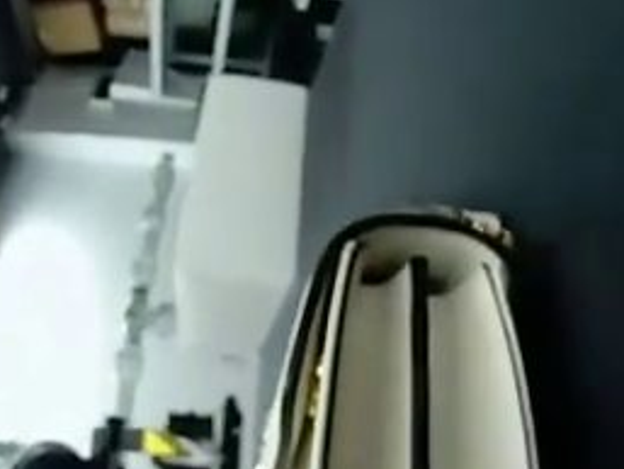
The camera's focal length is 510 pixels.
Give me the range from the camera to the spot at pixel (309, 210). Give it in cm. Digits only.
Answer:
57.4
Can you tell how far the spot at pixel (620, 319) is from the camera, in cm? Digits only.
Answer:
10.5
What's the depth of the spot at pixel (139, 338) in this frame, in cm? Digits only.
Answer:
214.3
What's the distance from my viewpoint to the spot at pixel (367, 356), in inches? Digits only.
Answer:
5.2
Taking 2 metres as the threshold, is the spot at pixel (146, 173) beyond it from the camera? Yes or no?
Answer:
yes
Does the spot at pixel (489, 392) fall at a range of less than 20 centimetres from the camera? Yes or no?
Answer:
yes
